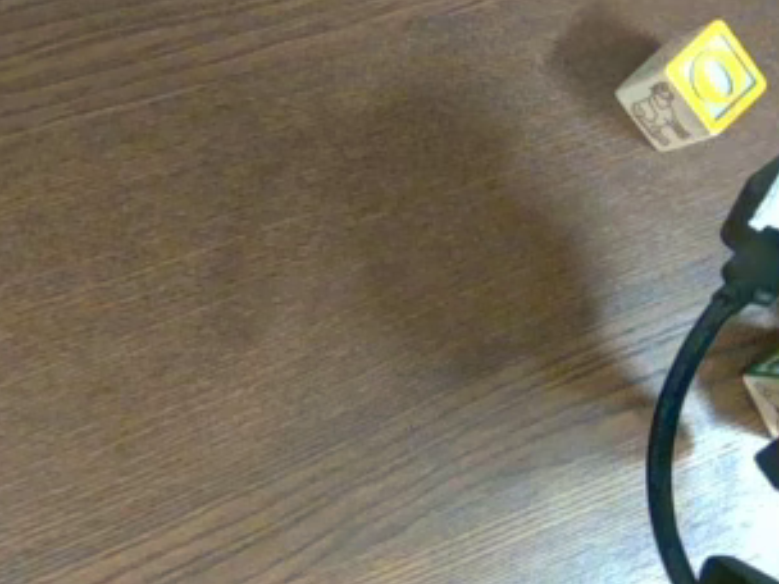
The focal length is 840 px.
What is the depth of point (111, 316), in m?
0.277
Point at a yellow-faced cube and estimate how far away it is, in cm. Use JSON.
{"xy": [695, 88], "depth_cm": 28.6}
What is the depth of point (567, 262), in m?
0.308
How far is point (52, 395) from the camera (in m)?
0.273
